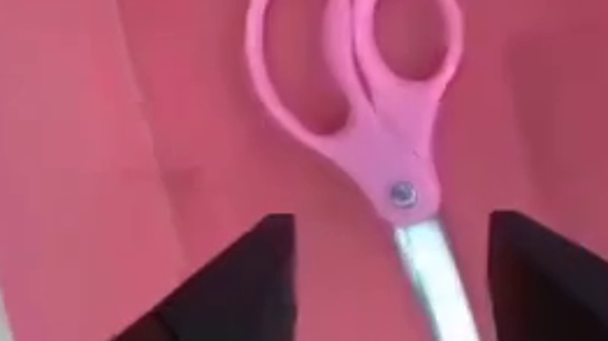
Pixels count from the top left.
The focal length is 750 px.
(1) I want to know how far the point at (x=274, y=182) is from the camera. A rough figure will do. Tell me briefly.
Solution: 21 centimetres from the camera.
(2) I want to know how far the point at (x=583, y=228) is from the camera. A rough figure will do. Tell me briefly.
Solution: 19 centimetres from the camera.
(3) I want to know how far the point at (x=156, y=35) is from the camera. A rough figure will do. Tell me briefly.
Solution: 21 centimetres from the camera.
